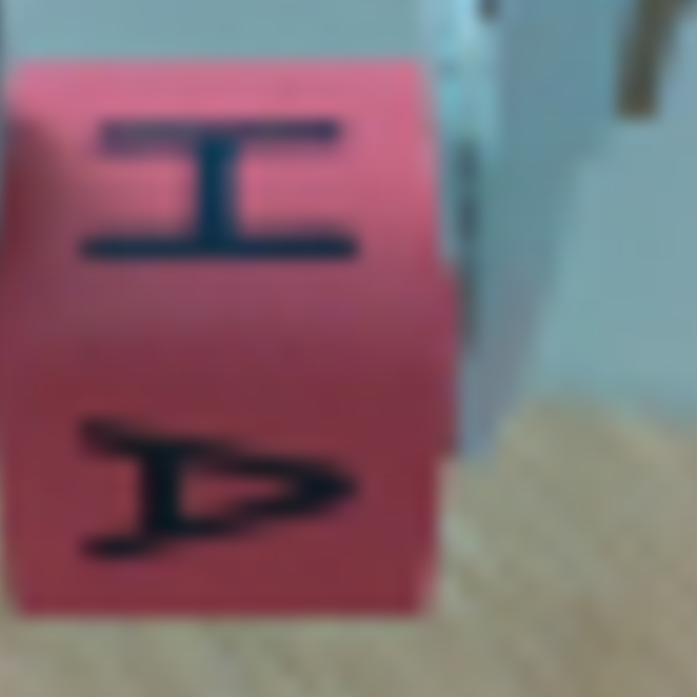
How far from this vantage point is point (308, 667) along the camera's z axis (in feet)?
1.010

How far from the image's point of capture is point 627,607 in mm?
325

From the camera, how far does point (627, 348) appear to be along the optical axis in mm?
375

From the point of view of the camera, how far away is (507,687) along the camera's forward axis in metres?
0.309

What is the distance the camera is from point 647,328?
373mm
